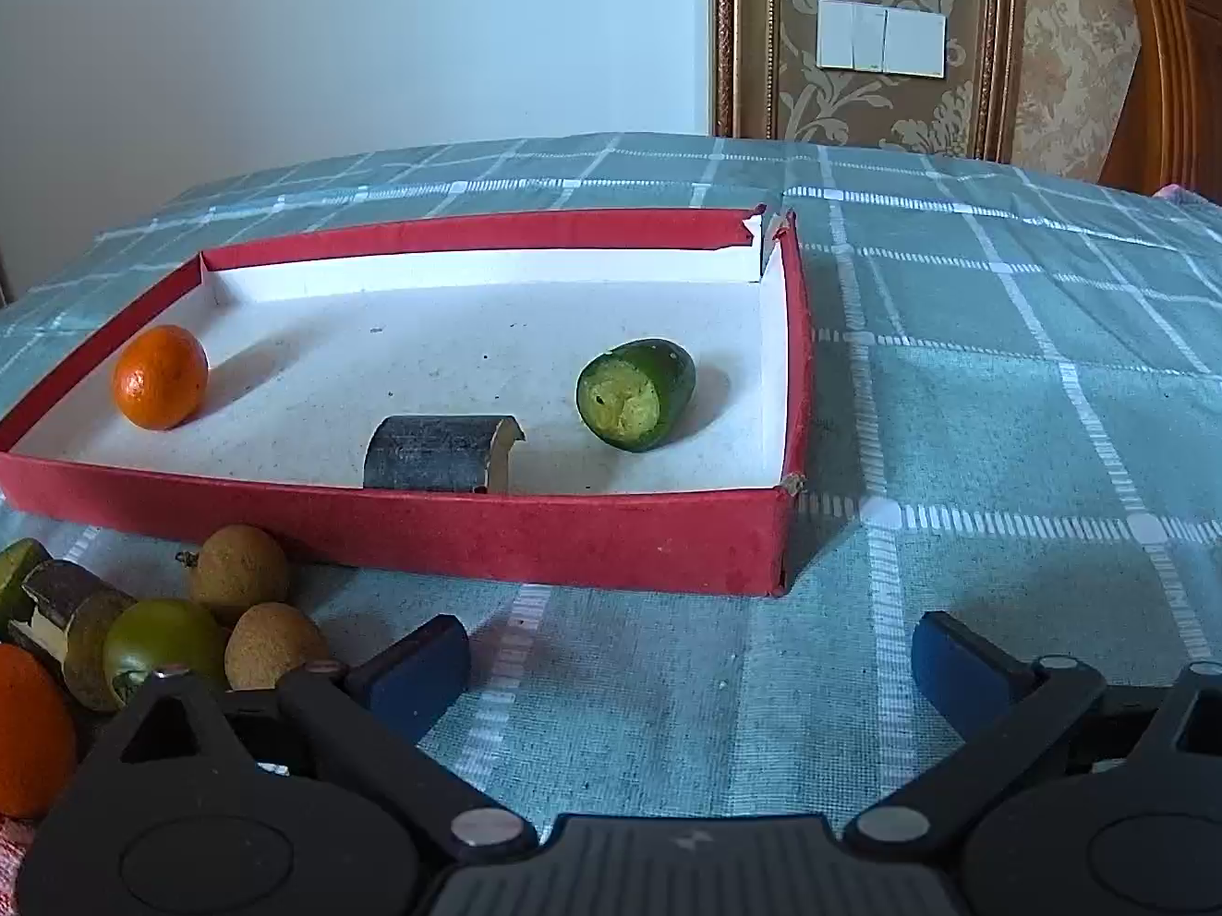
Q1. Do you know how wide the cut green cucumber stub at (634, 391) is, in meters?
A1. About 0.031 m.

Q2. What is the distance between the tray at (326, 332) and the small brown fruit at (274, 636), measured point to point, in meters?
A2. Around 0.193 m, point to point.

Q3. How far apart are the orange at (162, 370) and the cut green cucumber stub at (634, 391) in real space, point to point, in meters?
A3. It's about 0.189 m.

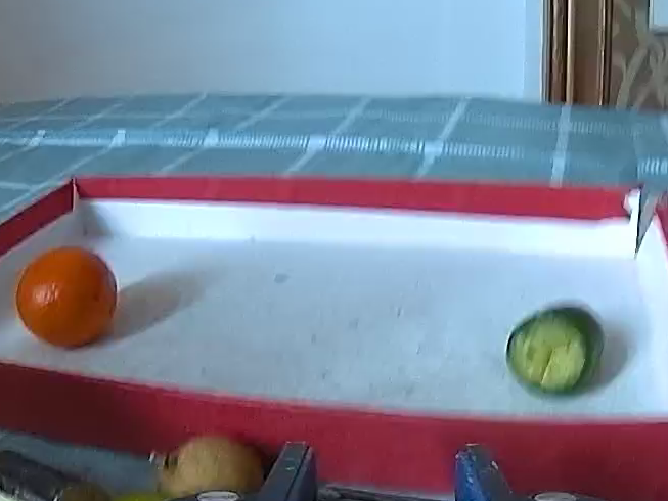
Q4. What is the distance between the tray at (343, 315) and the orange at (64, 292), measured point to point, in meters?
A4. Around 0.117 m, point to point.

